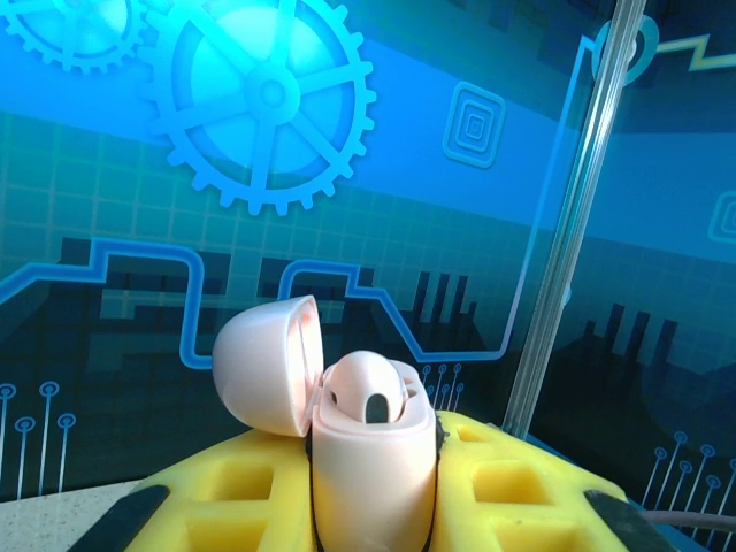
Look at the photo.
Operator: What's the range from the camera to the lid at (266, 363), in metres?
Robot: ~0.07 metres.
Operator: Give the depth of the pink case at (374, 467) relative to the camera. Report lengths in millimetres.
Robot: ~63 millimetres.
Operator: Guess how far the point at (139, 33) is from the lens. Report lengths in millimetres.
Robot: ~450 millimetres.
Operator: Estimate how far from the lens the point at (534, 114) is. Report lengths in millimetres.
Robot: ~769 millimetres.
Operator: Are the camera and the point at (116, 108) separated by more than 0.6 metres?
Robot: No.
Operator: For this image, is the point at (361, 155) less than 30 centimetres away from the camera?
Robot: No.
